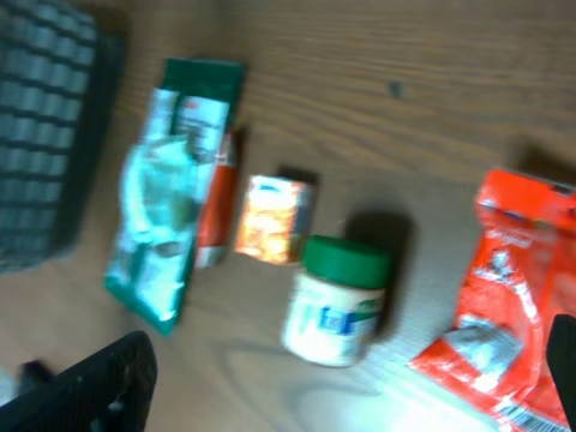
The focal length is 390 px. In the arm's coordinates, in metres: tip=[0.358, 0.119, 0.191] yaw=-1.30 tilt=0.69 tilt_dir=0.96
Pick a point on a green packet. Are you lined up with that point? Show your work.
Green packet: at (171, 162)
Spot straight below the gripper: (474, 289)
Offset right in the picture ≈ -0.301 m
Offset up in the picture ≈ 0.116 m
Picture right, in the arm's axes = (cos(yaw), sin(yaw)) = (cos(-1.30), sin(-1.30)) = (0.267, -0.964)
Picture up, in the arm's axes = (-sin(yaw), cos(yaw)) = (0.964, 0.267)
Move = offset right × picture right + offset up × picture up = -0.301 × (0.267, -0.964) + 0.116 × (0.964, 0.267) = (0.031, 0.321) m
Target = tip + move = (0.358, 0.119) + (0.031, 0.321) = (0.389, 0.440) m
Length of the move = √(0.031² + 0.321²) = 0.322 m
Lined up (within 0.02 m)? 0.322 ≥ 0.02, so no
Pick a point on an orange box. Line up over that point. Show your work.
Orange box: at (275, 220)
Spot straight below the gripper: (474, 289)
Offset right in the picture ≈ -0.166 m
Offset up in the picture ≈ 0.051 m
Picture right, in the arm's axes = (cos(yaw), sin(yaw)) = (cos(-1.30), sin(-1.30)) = (0.267, -0.964)
Picture up, in the arm's axes = (-sin(yaw), cos(yaw)) = (0.964, 0.267)
Move = offset right × picture right + offset up × picture up = -0.166 × (0.267, -0.964) + 0.051 × (0.964, 0.267) = (0.005, 0.174) m
Target = tip + move = (0.358, 0.119) + (0.005, 0.174) = (0.363, 0.293) m
Length of the move = √(0.005² + 0.174²) = 0.174 m
Lined up before moving (within 0.02 m)? 0.174 ≥ 0.02, so no
